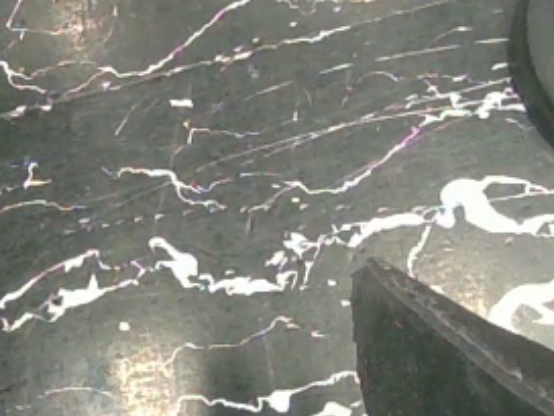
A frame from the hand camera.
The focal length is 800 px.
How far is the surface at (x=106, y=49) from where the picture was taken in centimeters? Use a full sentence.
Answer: The distance between the lens and the surface at (x=106, y=49) is 31.2 centimeters.
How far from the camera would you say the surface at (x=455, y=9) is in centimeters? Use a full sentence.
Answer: The surface at (x=455, y=9) has a depth from the camera of 30.3 centimeters.
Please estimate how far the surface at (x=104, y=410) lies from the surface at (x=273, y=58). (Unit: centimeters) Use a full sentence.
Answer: As the crow flies, the surface at (x=104, y=410) to the surface at (x=273, y=58) is 14.3 centimeters.
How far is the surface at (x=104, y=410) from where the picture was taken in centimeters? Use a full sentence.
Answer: The camera depth at the surface at (x=104, y=410) is 27.6 centimeters.
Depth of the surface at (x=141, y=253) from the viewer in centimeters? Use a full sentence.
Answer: From the viewpoint of this photo, the surface at (x=141, y=253) is 29.0 centimeters away.
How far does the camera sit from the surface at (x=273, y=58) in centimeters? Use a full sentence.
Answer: The distance from the camera to the surface at (x=273, y=58) is 30.5 centimeters.
